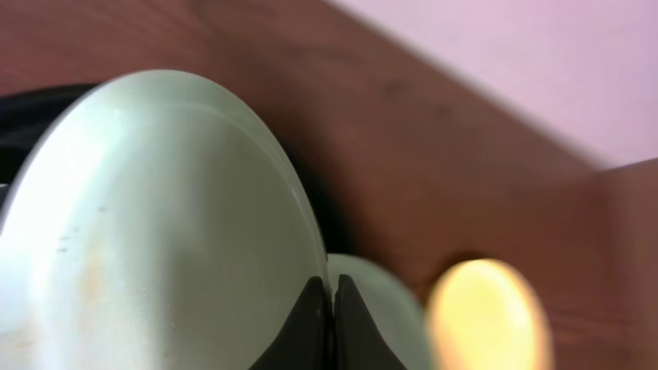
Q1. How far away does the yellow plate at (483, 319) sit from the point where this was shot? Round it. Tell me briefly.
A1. Depth: 40 cm.

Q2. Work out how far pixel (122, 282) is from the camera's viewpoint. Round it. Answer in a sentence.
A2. That's 13 cm.

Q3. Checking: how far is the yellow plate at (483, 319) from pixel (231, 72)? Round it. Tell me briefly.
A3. Roughly 40 cm.

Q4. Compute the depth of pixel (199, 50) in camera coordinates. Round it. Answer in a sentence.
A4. It's roughly 32 cm from the lens.

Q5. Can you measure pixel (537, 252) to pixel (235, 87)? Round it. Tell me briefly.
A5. 48 cm or so.

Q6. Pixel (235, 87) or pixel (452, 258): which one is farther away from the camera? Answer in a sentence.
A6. My answer is pixel (452, 258).

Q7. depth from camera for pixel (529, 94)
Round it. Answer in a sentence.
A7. It's 51 cm away.

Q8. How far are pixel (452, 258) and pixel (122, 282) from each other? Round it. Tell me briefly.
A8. Around 37 cm.

